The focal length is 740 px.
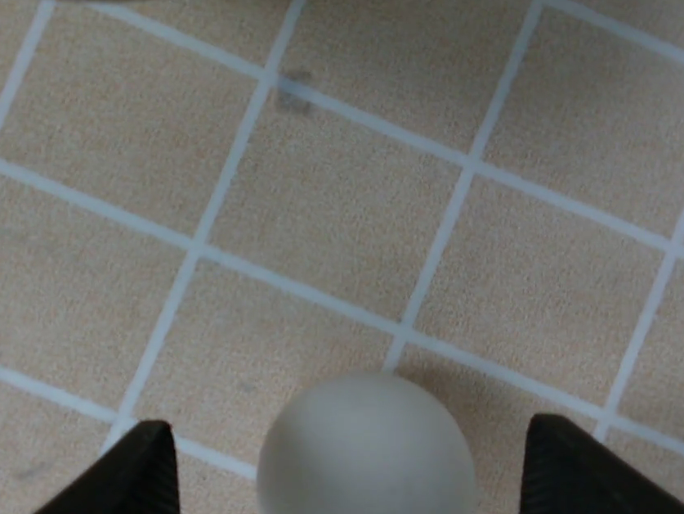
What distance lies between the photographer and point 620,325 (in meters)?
0.16

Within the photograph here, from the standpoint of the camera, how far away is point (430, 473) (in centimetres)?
13.1

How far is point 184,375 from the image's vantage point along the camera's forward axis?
154 mm

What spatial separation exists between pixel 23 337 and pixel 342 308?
0.218 feet

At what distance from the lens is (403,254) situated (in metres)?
0.16

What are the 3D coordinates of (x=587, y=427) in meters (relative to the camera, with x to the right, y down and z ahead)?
(0.053, 0.037, 0.161)

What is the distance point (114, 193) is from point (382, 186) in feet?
0.18

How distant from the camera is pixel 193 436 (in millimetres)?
154

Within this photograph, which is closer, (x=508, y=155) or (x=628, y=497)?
(x=628, y=497)

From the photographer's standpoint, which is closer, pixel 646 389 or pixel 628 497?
pixel 628 497

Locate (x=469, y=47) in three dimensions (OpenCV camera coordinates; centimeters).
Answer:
(2.7, -4.5, 16.3)

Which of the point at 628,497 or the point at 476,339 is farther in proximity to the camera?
the point at 476,339

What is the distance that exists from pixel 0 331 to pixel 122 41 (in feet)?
0.21

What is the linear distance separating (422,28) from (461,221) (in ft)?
0.14

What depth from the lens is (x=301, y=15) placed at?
0.16 meters

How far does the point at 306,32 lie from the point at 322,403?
0.256 feet

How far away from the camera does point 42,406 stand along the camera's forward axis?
152 millimetres

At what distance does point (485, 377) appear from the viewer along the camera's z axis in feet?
0.52

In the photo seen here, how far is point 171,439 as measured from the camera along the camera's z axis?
10.9 cm

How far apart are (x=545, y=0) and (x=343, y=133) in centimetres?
5.3

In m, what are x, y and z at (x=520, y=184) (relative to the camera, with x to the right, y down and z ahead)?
(0.039, -0.016, 0.162)
